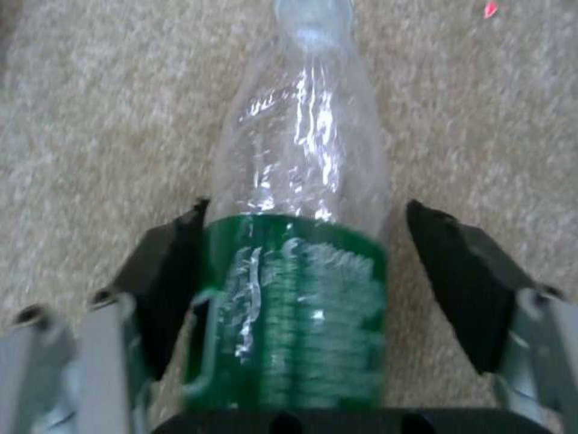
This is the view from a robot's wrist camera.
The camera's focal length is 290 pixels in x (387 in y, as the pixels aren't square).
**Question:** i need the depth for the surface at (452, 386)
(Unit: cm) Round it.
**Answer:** Close to 11 cm.

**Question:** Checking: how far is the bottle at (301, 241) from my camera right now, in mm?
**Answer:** I'd estimate 86 mm.

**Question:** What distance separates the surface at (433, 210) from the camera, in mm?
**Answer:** The depth is 118 mm.

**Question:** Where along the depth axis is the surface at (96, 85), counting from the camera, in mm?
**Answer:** It's roughly 148 mm from the lens.

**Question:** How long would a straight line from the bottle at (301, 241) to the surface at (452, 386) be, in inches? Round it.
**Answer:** roughly 3 in

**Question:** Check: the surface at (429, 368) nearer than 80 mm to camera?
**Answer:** No

